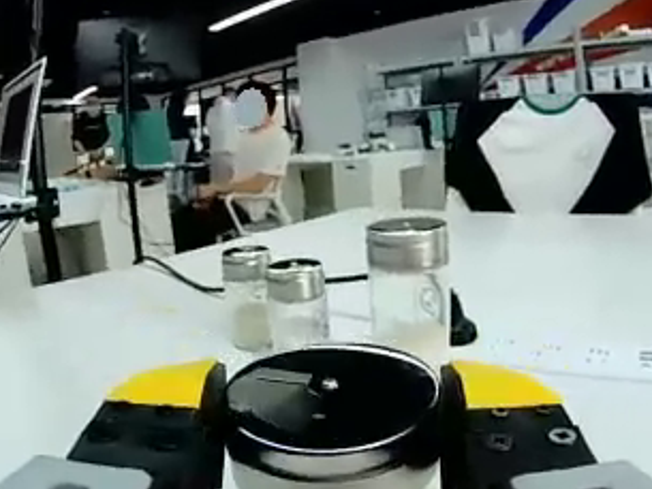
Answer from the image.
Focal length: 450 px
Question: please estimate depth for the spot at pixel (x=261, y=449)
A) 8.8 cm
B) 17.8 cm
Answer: A)

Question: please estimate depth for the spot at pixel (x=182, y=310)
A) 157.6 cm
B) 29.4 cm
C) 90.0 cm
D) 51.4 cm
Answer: D)

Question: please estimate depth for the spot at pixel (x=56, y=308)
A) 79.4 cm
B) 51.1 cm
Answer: B)

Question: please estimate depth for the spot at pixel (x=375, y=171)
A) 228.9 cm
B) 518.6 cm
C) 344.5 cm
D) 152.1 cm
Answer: C)

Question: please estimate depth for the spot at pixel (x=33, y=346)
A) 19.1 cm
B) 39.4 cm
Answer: B)

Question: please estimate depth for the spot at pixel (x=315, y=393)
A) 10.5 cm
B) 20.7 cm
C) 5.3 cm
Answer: A)

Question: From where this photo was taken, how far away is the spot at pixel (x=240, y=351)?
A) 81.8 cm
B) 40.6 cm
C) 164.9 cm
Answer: B)

